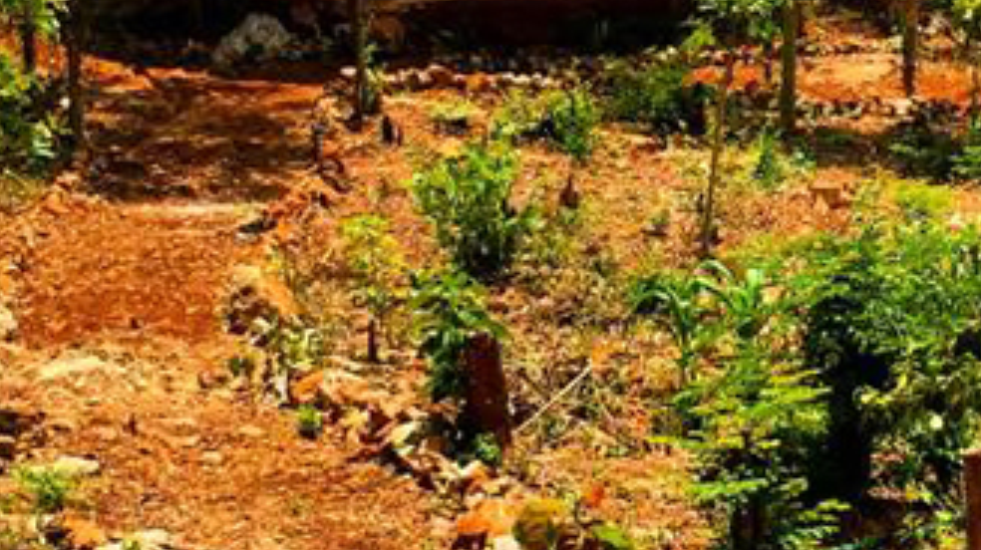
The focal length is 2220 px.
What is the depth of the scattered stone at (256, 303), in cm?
882.0
